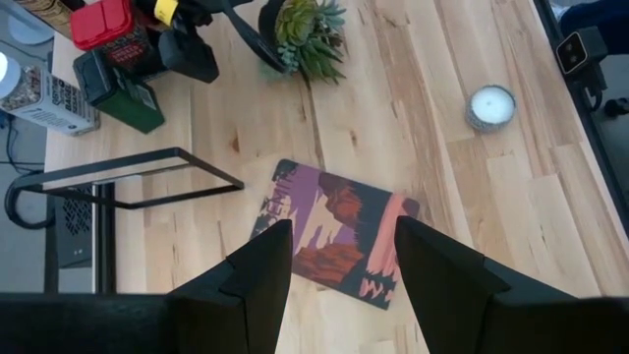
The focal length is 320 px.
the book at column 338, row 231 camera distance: 0.45 m
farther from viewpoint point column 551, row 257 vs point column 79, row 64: point column 551, row 257
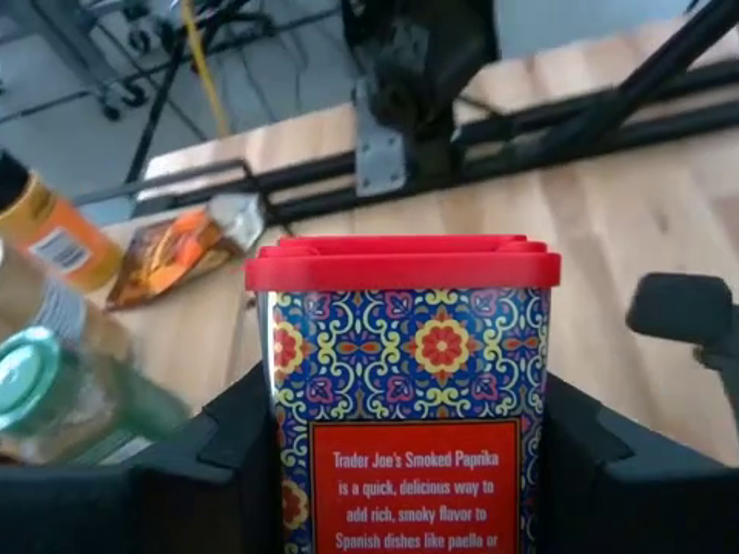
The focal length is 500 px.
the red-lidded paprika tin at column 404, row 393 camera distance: 0.07 m
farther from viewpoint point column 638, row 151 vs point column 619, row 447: point column 638, row 151
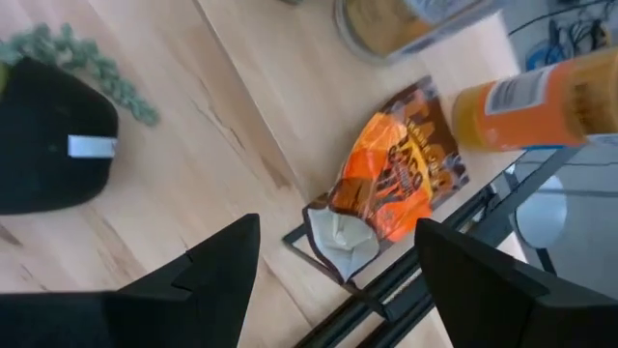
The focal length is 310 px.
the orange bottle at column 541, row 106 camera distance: 0.16 m
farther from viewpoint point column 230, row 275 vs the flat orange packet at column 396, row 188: the flat orange packet at column 396, row 188
